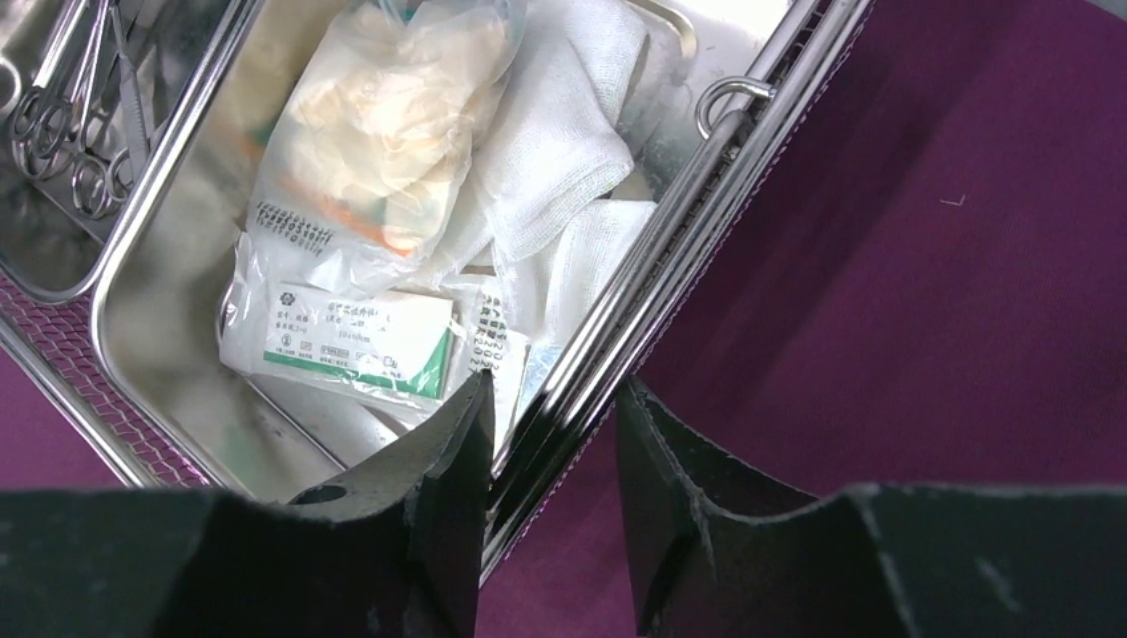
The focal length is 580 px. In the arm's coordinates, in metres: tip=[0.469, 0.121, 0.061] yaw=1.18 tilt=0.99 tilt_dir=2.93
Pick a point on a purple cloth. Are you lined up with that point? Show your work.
Purple cloth: at (893, 344)
Where the gripper would land if lowered vertically: (554, 385)
Error right in the image ≈ 0.092 m
Error up in the image ≈ 0.011 m
Image right, in the arm's axes = (cos(yaw), sin(yaw)) = (cos(1.18), sin(1.18)) = (0.381, 0.925)
Image up, in the arm's axes = (-sin(yaw), cos(yaw)) = (-0.925, 0.381)
Move = error right × image right + error up × image up = 0.092 × (0.381, 0.925) + 0.011 × (-0.925, 0.381) = (0.025, 0.089) m
Target = tip + move = (0.469, 0.121) + (0.025, 0.089) = (0.494, 0.210) m
Distance to move = √(0.025² + 0.089²) = 0.092 m
Lined up (within 0.02 m)? 0.092 ≥ 0.02, so no
